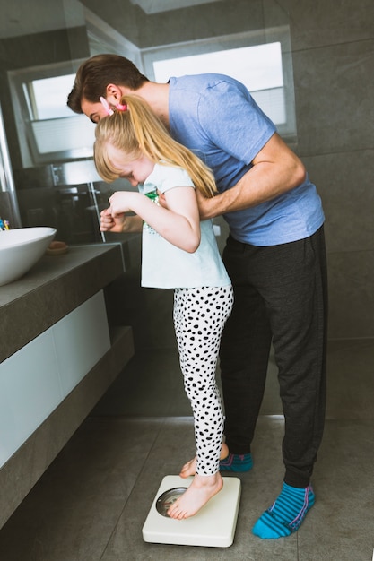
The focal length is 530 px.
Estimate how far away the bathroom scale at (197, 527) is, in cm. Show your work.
Opposite edges: (148, 513), (238, 513)
Actual span ≈ 25.6 cm
Span in the image = 238 - 148 = 90 px
Depth = focal length · actual span / span in the image = 530 · 25.6 / 90 = 150.8 cm
